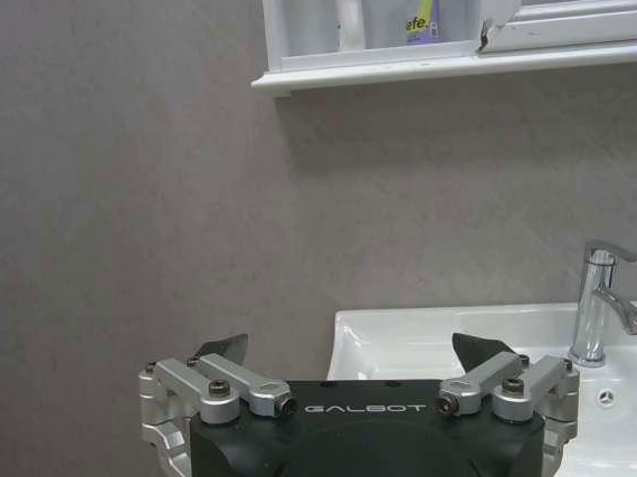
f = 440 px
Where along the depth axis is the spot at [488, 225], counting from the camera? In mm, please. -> 714 mm
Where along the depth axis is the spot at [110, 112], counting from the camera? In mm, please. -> 750 mm
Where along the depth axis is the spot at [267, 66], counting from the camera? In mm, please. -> 701 mm
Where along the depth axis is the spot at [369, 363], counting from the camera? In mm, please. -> 712 mm
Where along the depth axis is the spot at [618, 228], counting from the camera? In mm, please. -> 690 mm
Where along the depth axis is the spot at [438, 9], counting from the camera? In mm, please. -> 584 mm
